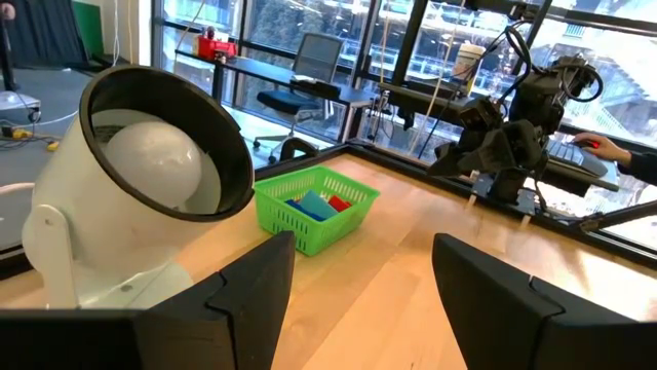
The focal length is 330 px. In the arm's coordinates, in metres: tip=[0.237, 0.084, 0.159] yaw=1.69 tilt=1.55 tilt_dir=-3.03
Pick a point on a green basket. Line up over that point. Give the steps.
Green basket: at (281, 217)
Where the gripper would land: below the image
Offset right in the image ≈ -0.039 m
Offset up in the image ≈ 0.261 m
Image right, in the arm's axes = (cos(yaw), sin(yaw)) = (cos(1.69), sin(1.69)) = (-0.119, 0.993)
Image up, in the arm's axes = (-sin(yaw), cos(yaw)) = (-0.993, -0.119)
Move = offset right × image right + offset up × image up = -0.039 × (-0.119, 0.993) + 0.261 × (-0.993, -0.119) = (-0.255, -0.070) m
New position = tip + move = (0.237, 0.084) + (-0.255, -0.070) = (-0.018, 0.014) m
Distance to move = √((-0.255)² + (-0.070)²) = 0.264 m
Lined up to begin with (within 0.02 m)? 0.264 ≥ 0.02, so no
